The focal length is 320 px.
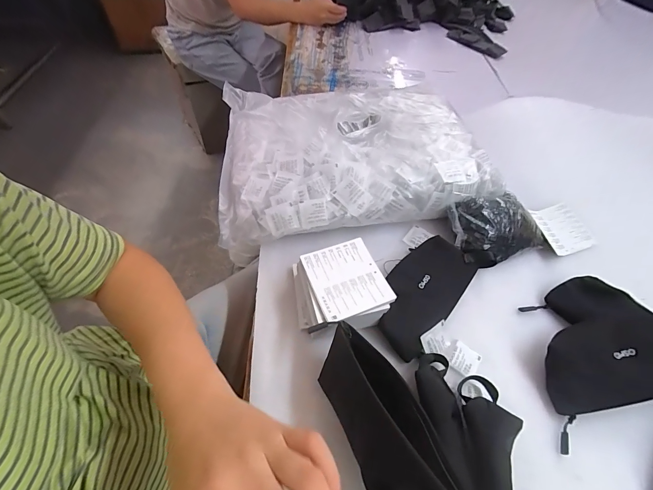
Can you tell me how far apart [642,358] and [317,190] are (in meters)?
0.46

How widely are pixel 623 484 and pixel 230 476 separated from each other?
0.44m

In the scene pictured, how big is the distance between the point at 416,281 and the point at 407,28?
102.0cm

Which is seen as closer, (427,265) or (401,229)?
(427,265)

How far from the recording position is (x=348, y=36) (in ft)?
3.34

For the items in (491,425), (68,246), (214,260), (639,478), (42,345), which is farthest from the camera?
(214,260)

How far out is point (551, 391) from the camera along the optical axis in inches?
15.18

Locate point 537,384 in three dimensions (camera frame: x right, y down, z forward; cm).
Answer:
(26.6, 17.6, 40.1)

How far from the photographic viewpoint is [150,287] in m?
0.32

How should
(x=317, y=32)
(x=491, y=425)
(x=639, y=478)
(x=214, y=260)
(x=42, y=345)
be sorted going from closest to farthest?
(x=42, y=345)
(x=491, y=425)
(x=639, y=478)
(x=317, y=32)
(x=214, y=260)

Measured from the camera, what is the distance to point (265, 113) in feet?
1.78

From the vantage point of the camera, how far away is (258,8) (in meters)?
1.06

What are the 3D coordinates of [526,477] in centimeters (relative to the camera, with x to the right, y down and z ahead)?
(21.9, 25.5, 34.9)

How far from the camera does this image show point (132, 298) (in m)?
0.32

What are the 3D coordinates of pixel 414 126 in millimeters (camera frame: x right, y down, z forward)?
(158, -212, 568)

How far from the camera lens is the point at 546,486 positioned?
34.5cm

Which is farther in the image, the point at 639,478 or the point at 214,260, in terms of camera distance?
the point at 214,260

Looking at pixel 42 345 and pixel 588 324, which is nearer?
pixel 42 345

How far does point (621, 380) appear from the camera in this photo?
377mm

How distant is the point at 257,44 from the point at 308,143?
1.13m

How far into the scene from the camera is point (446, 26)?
1.09 m

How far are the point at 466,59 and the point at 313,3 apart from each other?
1.626 feet

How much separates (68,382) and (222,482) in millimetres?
179
